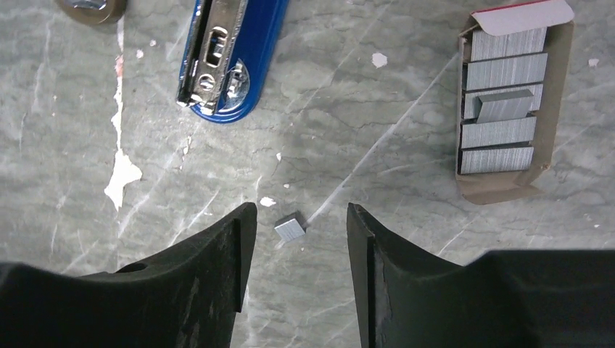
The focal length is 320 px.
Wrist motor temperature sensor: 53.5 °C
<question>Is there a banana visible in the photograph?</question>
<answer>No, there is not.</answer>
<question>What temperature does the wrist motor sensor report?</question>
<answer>53.5 °C</answer>
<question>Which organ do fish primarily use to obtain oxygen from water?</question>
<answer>Fish primarily use their gills to obtain oxygen from water.</answer>
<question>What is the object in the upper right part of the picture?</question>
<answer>It is an open cardboard box containing strips of staples.</answer>
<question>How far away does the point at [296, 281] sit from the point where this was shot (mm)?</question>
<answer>203 mm</answer>
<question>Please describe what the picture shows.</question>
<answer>A black two-fingered gripper is positioned above a grey marbled surface holding a blue stapler, an open box of staples and a small piece of staples.</answer>
